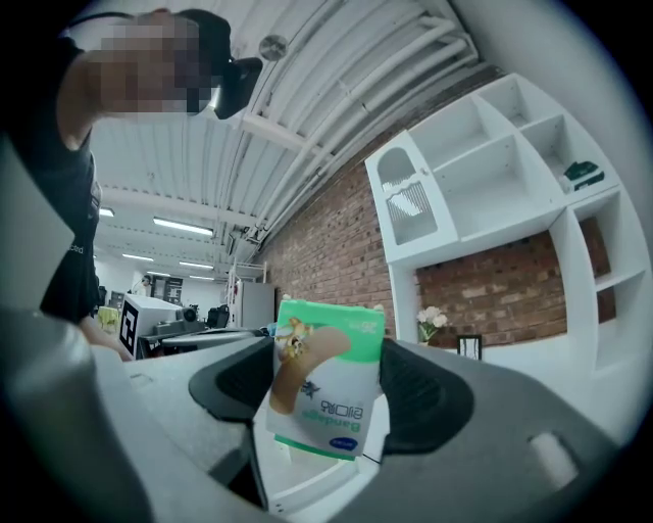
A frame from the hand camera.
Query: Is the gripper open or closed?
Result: Closed on an object.
Query: What's the distance from my viewpoint to pixel 284,132? I need it in feet. Tell me briefly.
Result: I'd estimate 4.8 ft.
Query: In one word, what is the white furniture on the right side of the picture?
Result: Shelf
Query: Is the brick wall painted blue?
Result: No, it's reddish-brown.
Query: Please tell me the depth of pixel 349,159 as seen from the camera. I need it in feet. Tell me briefly.
Result: Looks like 5.2 ft.
